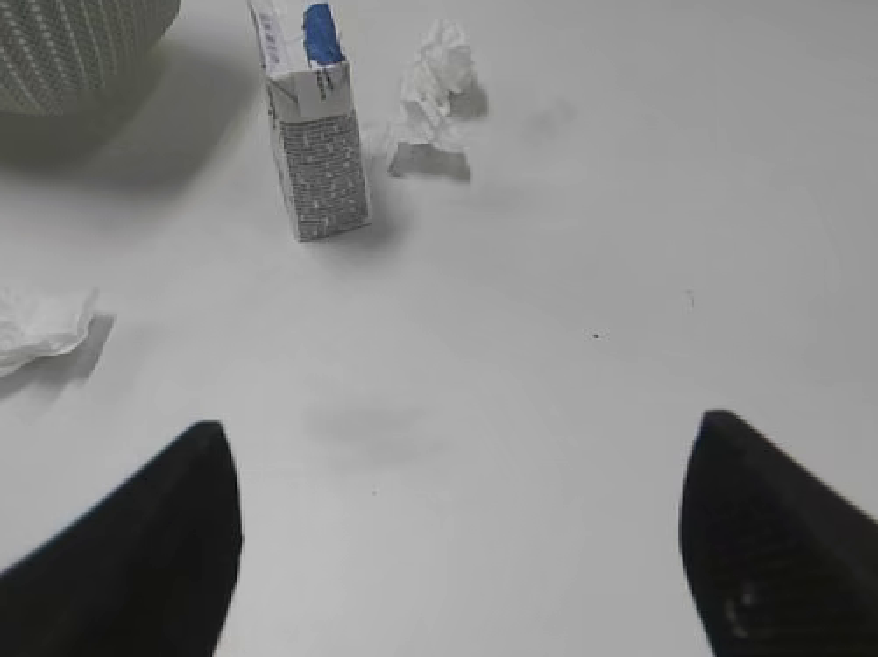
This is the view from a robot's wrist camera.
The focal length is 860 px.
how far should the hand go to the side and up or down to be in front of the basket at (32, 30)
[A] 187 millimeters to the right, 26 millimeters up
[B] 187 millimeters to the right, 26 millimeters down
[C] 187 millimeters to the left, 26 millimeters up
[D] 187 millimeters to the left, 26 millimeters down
[C] 187 millimeters to the left, 26 millimeters up
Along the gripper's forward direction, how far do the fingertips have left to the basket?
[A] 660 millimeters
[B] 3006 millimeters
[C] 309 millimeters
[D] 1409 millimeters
[C] 309 millimeters
